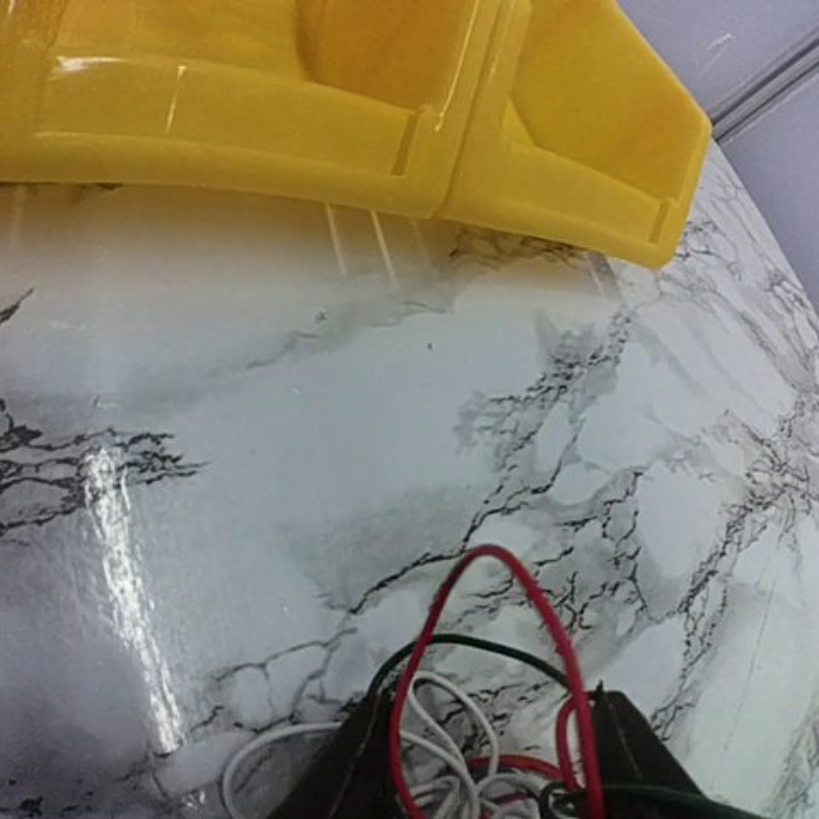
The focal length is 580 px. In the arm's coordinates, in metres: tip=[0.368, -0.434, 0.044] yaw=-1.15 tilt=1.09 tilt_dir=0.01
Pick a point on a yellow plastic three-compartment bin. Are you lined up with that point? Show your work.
Yellow plastic three-compartment bin: at (483, 106)
Going straight down, the gripper lands at: (404, 719)
Offset right in the image: about -0.017 m (measured in the arm's xy plane; from this camera angle, the point appears right of the landing spot)
Offset up in the image: about 0.142 m
Image right, in the arm's axes = (cos(yaw), sin(yaw)) = (cos(-1.15), sin(-1.15)) = (0.408, -0.913)
Image up, in the arm's axes = (-sin(yaw), cos(yaw)) = (0.913, 0.408)
Move = offset right * image right + offset up * image up = -0.017 * (0.408, -0.913) + 0.142 * (0.913, 0.408) = (0.123, 0.073) m
Goal = tip + move = (0.368, -0.434) + (0.123, 0.073) = (0.491, -0.361) m
Length of the move = sqrt(0.123^2 + 0.073^2) = 0.143 m
Lined up (within 0.02 m)? 0.143 >= 0.02, so no
